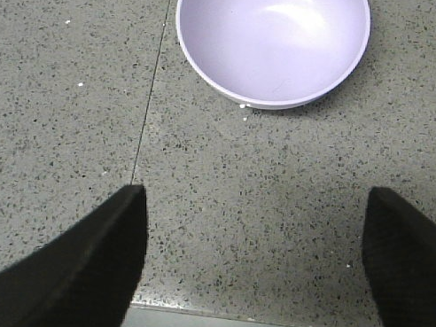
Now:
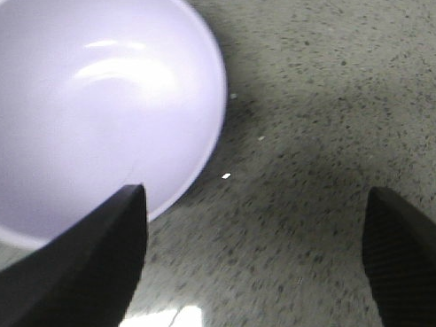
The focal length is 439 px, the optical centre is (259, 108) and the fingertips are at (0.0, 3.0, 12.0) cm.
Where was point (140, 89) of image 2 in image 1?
[300, 30]
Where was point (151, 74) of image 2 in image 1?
[311, 22]
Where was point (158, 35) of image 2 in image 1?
out of view
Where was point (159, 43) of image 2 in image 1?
[325, 1]
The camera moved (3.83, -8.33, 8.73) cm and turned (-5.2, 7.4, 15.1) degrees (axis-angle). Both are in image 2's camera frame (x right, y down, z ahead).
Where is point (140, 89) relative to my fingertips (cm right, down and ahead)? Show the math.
Same point in image 1: (300, 30)
Lens distortion: small
With the camera's turn undone = (300, 30) rotated by (5.2, -7.4, -15.1) degrees = (217, -12)
Parallax in y = -12 - 89 = -101 px
Pixels from centre = -12 - 108 = -120 px
Depth = (focal length * move down - pixels from centre * move ahead) / parallax = (439 * (-8.33) - (-120) * 8.73) / (-101) = (-3656.87 - (-1047.6)) / (-101) = -2609.27 / (-101) = 25.8 cm
Right of the camera = (x - centre x) * depth / focal length = (140 - 259) * 25.8 / 439 = -7.0 cm
Down from the camera = (y - centre y) * depth / focal length = (89 - 108) * 25.8 / 439 = -1.1 cm
Offset = (right, down, depth) - fingertips = (-7.0, -1.1, 25.8) - (0.0, 3.0, 12.0) = (-7.0, -4.1, 13.8) cm
Between the fingers? no
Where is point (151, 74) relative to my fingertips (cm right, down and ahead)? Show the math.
Same point in image 1: (311, 22)
Lens distortion: small
With the camera's turn undone = (311, 22) rotated by (5.2, -7.4, -15.1) degrees = (225, -23)
Parallax in y = -23 - 74 = -97 px
Pixels from centre = -23 - 108 = -131 px
Depth = (focal length * move down - pixels from centre * move ahead) / parallax = (439 * (-8.33) - (-131) * 8.73) / (-97) = (-3656.87 - (-1143.63)) / (-97) = -2513.24 / (-97) = 25.9 cm
Right of the camera = (x - centre x) * depth / focal length = (151 - 259) * 25.9 / 439 = -6.4 cm
Down from the camera = (y - centre y) * depth / focal length = (74 - 108) * 25.9 / 439 = -2.0 cm
Offset = (right, down, depth) - fingertips = (-6.4, -2.0, 25.9) - (0.0, 3.0, 12.0) = (-6.4, -5.0, 13.9) cm
Between the fingers? no
